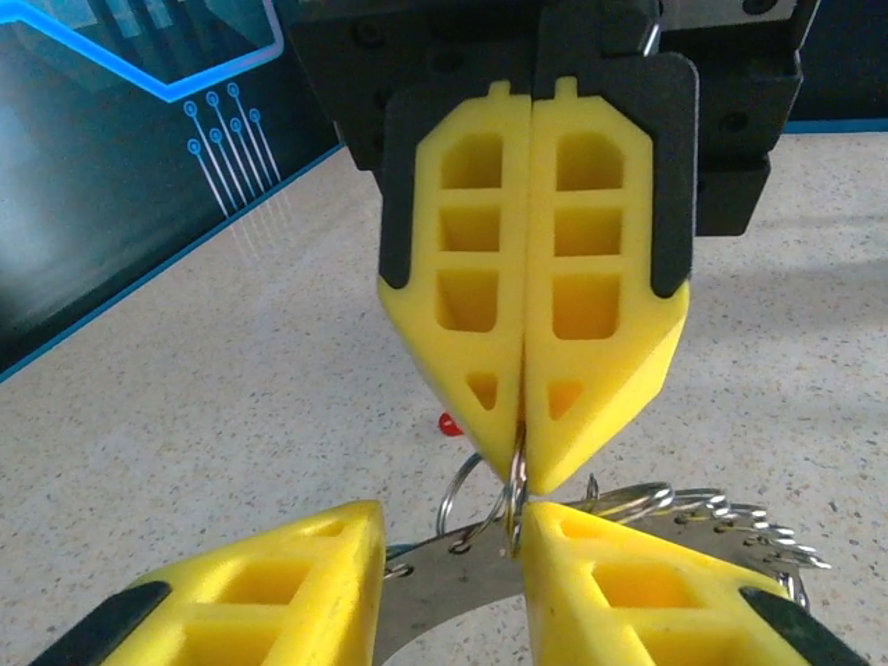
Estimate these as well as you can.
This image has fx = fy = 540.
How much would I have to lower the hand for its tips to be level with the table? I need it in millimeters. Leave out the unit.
160
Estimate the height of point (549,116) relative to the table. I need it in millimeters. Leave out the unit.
214
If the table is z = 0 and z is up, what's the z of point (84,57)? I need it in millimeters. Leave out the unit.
205
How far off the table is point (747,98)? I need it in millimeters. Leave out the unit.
202
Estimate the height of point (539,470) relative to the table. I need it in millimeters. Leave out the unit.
174
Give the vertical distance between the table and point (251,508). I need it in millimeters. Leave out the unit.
0
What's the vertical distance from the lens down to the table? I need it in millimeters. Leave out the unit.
242
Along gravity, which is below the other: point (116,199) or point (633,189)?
point (116,199)
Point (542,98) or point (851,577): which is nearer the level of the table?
point (851,577)
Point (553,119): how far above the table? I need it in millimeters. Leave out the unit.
213
